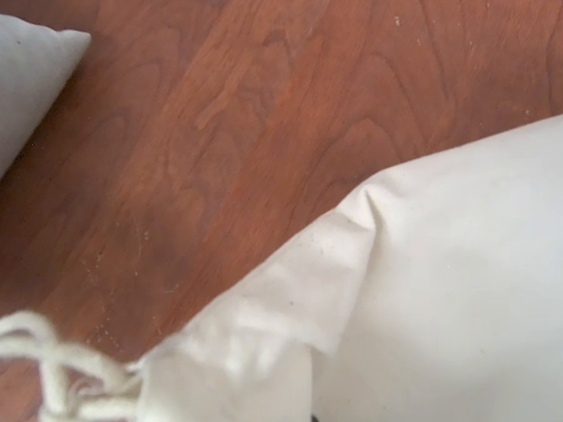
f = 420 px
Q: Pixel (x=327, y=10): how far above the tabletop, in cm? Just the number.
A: 0.0
